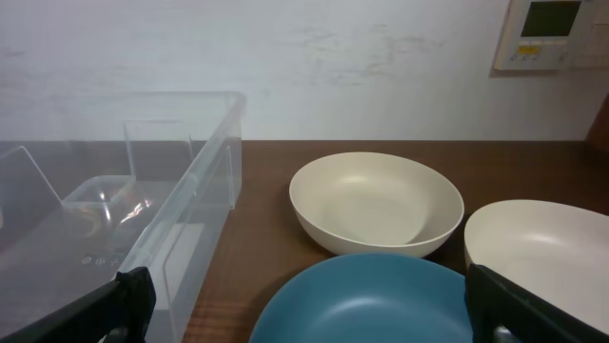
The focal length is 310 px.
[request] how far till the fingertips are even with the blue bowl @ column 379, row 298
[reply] In the pointing direction, the distance still to close between the jaws and the blue bowl @ column 379, row 298 is 133 mm.
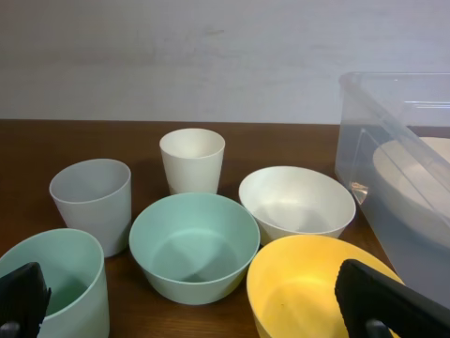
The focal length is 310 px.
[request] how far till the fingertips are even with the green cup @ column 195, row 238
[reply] In the pointing direction, the distance still to close between the jaws and the green cup @ column 195, row 238 is 195 mm.
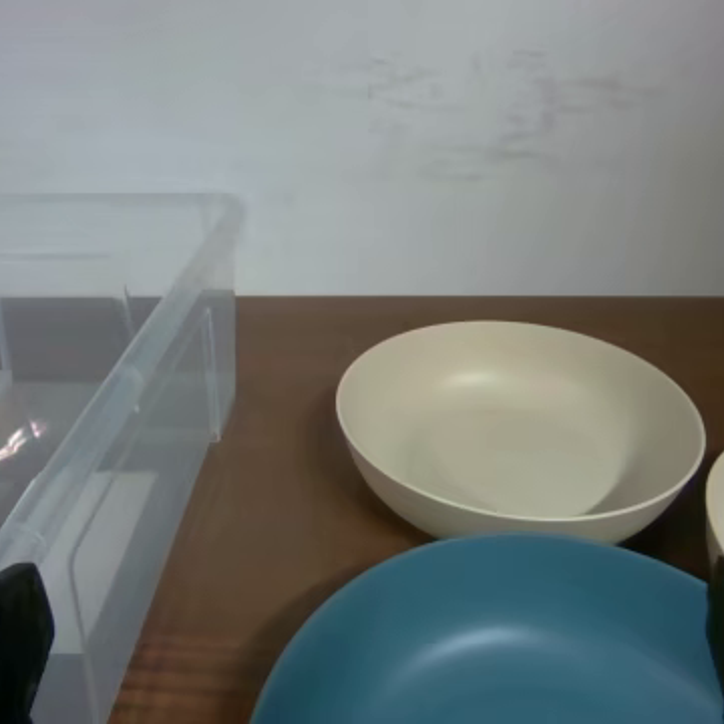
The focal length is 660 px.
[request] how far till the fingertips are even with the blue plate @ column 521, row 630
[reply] In the pointing direction, the distance still to close between the jaws and the blue plate @ column 521, row 630 is 133 mm.
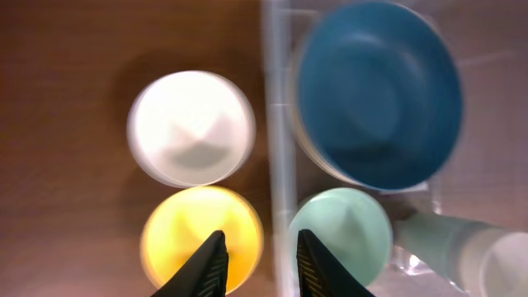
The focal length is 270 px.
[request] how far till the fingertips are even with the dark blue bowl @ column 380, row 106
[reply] In the pointing direction, the distance still to close between the jaws and the dark blue bowl @ column 380, row 106 is 250 mm.
